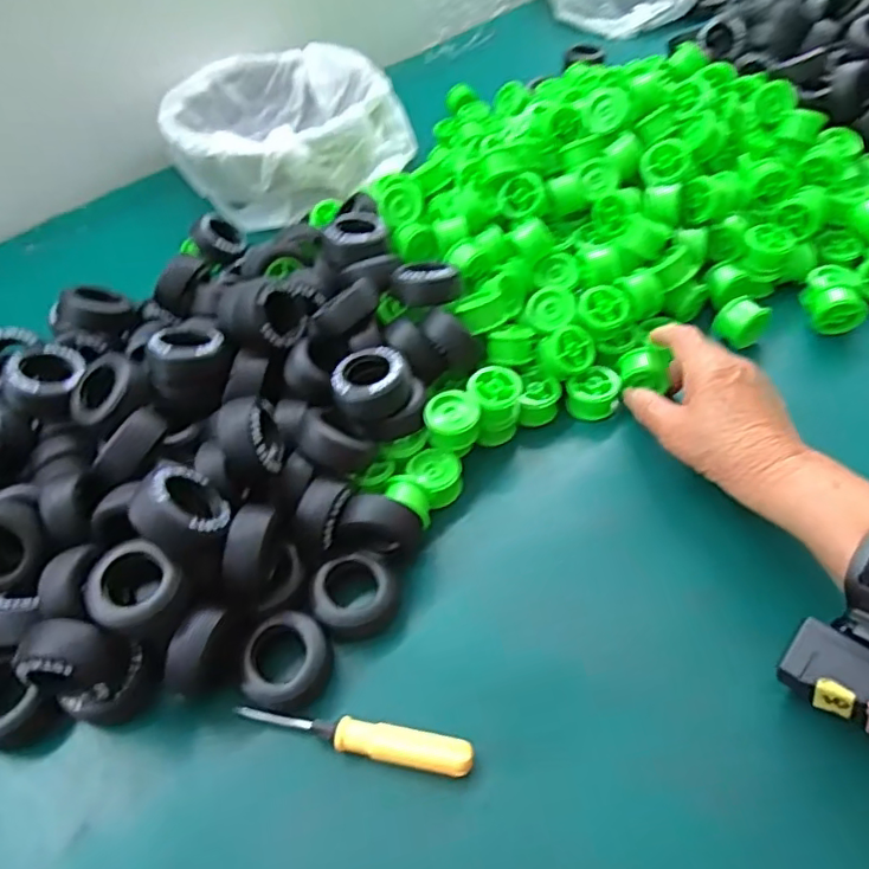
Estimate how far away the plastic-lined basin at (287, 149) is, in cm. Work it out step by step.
Edges: (180, 174), (387, 75)
Physical size parallel to the image plane: about 23.9 cm
Size in the image = sqrt((387 - 180)^2 + (174 - 75)^2) = 229 px
Focal length: about 660 px
Depth = focal length * physical size / size in the image = 660 * 23.9 / 229 = 68.9 cm
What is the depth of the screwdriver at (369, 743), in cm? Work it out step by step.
Edges: (235, 710), (473, 762)
Physical size parallel to the image plane: about 12.3 cm
Size in the image = sqrt((473 - 235)^2 + (762 - 710)^2) = 244 px
Depth = focal length * physical size / size in the image = 660 * 12.3 / 244 = 33.3 cm
